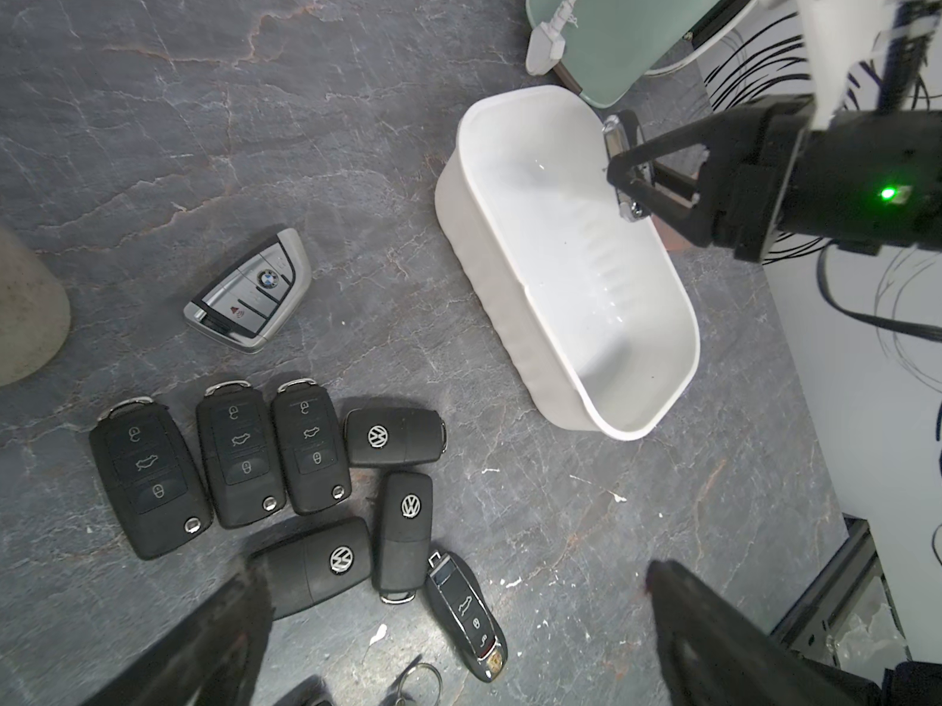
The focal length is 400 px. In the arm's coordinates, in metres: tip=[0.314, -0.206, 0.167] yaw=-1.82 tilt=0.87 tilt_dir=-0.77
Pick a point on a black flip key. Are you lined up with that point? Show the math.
Black flip key: at (322, 563)
Where the gripper would land if it went straight down: (321, 515)
Offset right in the picture ~ 0.002 m
Offset up in the picture ~ -0.022 m
Picture right, in the arm's axes = (cos(yaw), sin(yaw)) = (cos(-1.82), sin(-1.82)) = (-0.247, -0.969)
Picture up, in the arm's axes = (-sin(yaw), cos(yaw)) = (0.969, -0.247)
Move = offset right * picture right + offset up * picture up = 0.002 * (-0.247, -0.969) + (-0.022) * (0.969, -0.247) = (-0.022, 0.003) m
New position = tip + move = (0.314, -0.206) + (-0.022, 0.003) = (0.292, -0.203) m
Length of the move = sqrt((-0.022)**2 + 0.003**2) = 0.022 m
Lined up (within 0.02 m)? 0.022 >= 0.02, so no
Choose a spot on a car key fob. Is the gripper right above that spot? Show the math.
Car key fob: at (143, 459)
Where the gripper would land if it went straight down: (321, 515)
Offset right in the picture ~ -0.082 m
Offset up in the picture ~ 0.028 m
Picture right, in the arm's axes = (cos(yaw), sin(yaw)) = (cos(-1.82), sin(-1.82)) = (-0.247, -0.969)
Picture up, in the arm's axes = (-sin(yaw), cos(yaw)) = (0.969, -0.247)
Move = offset right * picture right + offset up * picture up = -0.082 * (-0.247, -0.969) + 0.028 * (0.969, -0.247) = (0.047, 0.073) m
New position = tip + move = (0.314, -0.206) + (0.047, 0.073) = (0.361, -0.133) m
Length of the move = sqrt(0.047**2 + 0.073**2) = 0.087 m
Lined up (within 0.02 m)? 0.087 >= 0.02, so no
